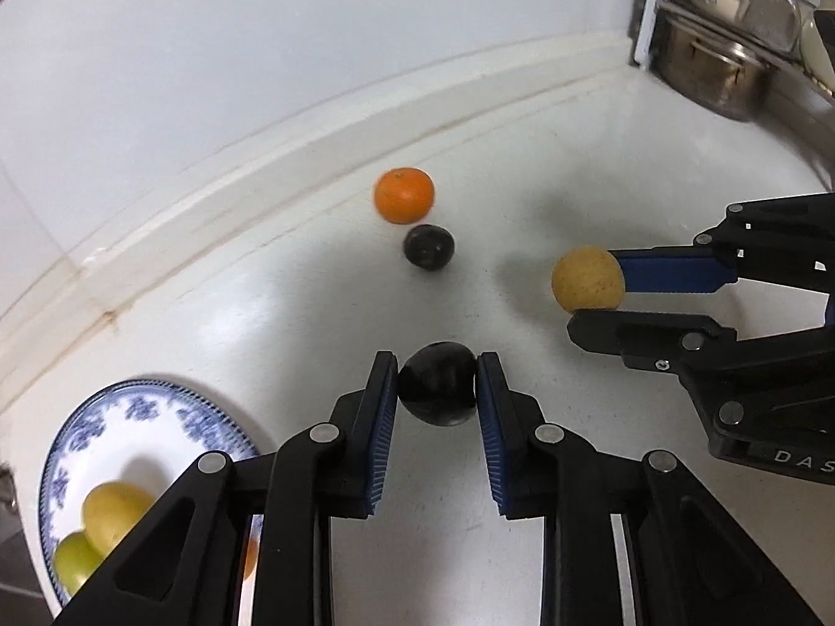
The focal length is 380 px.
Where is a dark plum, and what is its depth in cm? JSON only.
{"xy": [439, 386], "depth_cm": 11.7}
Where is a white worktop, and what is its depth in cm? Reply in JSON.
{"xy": [564, 157], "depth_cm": 31.3}
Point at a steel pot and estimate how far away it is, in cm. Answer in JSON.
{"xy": [705, 71], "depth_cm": 36.9}
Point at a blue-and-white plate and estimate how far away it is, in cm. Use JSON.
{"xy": [133, 416], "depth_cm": 16.1}
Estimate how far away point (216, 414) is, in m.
0.164
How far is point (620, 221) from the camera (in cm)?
26.3
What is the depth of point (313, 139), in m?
0.263
